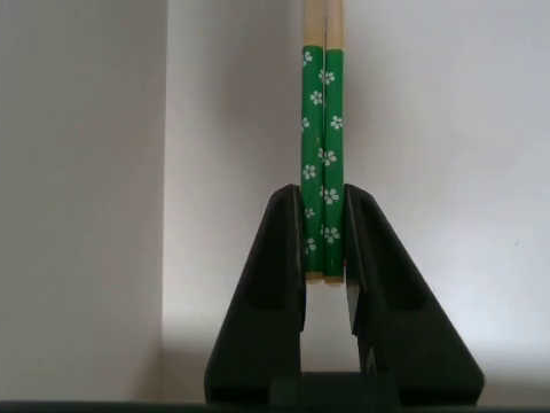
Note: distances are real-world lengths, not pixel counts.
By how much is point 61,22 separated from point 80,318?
13.0cm

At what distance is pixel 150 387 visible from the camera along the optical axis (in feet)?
0.826

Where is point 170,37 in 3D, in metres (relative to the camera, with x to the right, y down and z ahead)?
(-0.064, -0.104, 0.235)

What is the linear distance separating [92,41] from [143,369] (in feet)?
0.625

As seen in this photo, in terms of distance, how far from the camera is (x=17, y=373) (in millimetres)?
148

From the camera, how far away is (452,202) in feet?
0.763

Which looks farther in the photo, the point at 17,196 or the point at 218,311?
the point at 218,311

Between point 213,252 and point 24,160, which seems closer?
point 24,160

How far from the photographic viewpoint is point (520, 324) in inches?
9.36

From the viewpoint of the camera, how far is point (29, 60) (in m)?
0.143

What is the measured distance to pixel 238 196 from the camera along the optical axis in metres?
0.246

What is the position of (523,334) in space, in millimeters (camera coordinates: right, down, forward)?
(163, 84, 239)

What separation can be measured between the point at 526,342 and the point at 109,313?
258mm

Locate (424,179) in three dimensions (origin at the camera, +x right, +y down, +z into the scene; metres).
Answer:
(0.094, -0.017, 0.233)

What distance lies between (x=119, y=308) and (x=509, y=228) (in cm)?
23.7

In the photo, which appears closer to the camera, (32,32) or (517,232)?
(32,32)

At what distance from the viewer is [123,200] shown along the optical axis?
0.686 feet

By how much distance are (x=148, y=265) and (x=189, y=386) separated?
0.097 metres

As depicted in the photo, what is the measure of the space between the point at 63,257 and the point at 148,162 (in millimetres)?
81

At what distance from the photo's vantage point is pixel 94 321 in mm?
192

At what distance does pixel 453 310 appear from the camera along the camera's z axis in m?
0.240
